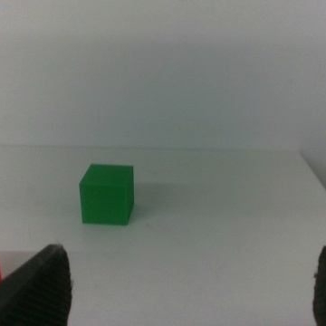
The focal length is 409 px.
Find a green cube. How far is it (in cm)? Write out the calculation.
Position in the image: (106, 194)
Opposite edges: (106, 165), (106, 224)
Size in pixels = 224 - 165 = 59 px
Physical size ≈ 7.1 cm
Distance = focal length · physical size / size in pixels = 409 · 7.1 / 59 = 49.2 cm
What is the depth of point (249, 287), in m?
0.386
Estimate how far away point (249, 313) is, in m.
0.356
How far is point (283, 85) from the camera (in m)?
0.634
